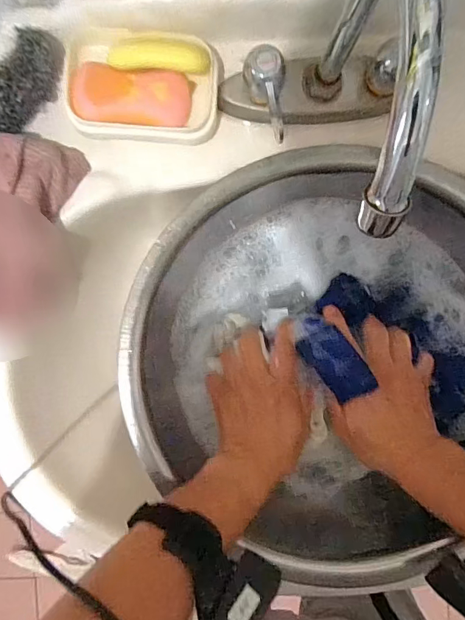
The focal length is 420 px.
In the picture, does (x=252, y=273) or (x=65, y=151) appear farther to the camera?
(x=252, y=273)

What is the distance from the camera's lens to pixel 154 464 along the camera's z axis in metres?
0.382

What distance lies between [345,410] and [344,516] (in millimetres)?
126

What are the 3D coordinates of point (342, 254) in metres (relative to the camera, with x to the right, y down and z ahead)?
(0.117, -0.059, 0.444)

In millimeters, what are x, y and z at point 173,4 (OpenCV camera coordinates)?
(-46, -238, 327)

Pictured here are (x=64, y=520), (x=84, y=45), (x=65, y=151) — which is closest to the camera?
(x=84, y=45)

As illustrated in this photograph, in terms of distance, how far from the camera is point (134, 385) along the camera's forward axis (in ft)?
1.262

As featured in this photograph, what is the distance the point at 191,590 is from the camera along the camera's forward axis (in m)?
0.281

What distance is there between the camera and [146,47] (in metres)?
0.328

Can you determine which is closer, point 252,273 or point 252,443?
point 252,443

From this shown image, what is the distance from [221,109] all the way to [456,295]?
0.296 m

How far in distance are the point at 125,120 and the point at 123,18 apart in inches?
3.04

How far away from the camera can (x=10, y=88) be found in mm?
345

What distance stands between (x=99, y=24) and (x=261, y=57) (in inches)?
5.16

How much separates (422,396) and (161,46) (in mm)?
381

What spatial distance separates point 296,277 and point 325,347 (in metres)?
0.094

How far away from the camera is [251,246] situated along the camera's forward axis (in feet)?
1.504

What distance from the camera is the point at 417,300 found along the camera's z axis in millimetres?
440

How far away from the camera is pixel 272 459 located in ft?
1.213

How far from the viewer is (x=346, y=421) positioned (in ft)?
1.303

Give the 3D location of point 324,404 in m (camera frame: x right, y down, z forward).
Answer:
(0.091, 0.093, 0.414)

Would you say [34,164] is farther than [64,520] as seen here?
No

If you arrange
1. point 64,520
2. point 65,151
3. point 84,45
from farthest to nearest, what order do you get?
point 64,520, point 65,151, point 84,45
